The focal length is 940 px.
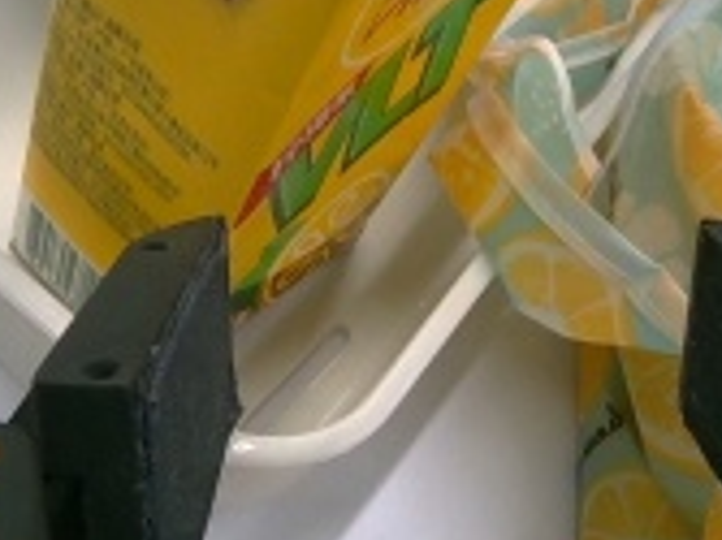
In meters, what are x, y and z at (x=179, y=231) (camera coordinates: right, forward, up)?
(-0.020, 0.102, 0.004)

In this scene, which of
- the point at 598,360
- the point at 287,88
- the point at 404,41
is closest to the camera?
the point at 287,88

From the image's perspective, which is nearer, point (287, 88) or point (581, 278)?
point (287, 88)

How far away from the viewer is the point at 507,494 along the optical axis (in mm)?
194

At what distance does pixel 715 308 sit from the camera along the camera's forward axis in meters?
0.099

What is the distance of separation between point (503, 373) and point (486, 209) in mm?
53

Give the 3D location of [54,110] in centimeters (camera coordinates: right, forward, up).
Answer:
(-4.7, 14.5, 2.5)

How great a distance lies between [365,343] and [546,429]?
45 millimetres

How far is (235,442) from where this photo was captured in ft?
0.452

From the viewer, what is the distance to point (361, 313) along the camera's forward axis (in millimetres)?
205

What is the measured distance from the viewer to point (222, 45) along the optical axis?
0.381 feet

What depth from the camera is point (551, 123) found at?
0.190 meters

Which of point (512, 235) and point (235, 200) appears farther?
point (512, 235)

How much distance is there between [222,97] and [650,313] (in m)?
0.075

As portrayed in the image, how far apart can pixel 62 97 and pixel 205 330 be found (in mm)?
65

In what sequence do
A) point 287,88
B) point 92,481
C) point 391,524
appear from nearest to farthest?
point 92,481, point 287,88, point 391,524

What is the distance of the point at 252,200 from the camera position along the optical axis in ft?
0.433

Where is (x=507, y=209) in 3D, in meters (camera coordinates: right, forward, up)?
(0.026, 0.167, 0.011)

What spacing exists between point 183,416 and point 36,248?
0.099 m

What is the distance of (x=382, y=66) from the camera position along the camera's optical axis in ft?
0.457

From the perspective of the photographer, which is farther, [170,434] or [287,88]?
[287,88]

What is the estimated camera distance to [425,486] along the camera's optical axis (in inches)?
7.41
